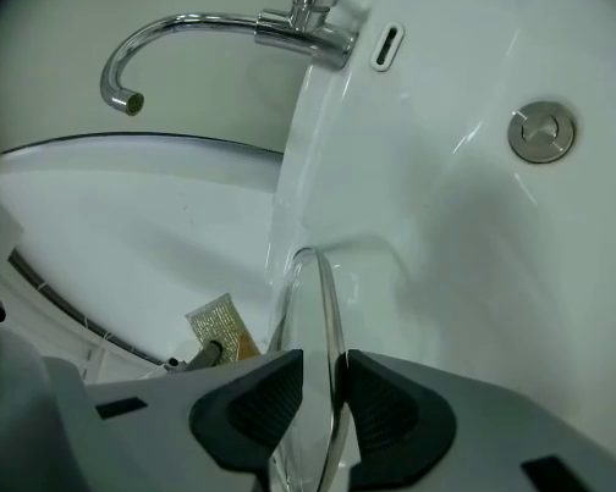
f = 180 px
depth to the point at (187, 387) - 5.0 centimetres
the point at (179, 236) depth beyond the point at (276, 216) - 6.5 centimetres
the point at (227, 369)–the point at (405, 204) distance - 22.6 centimetres
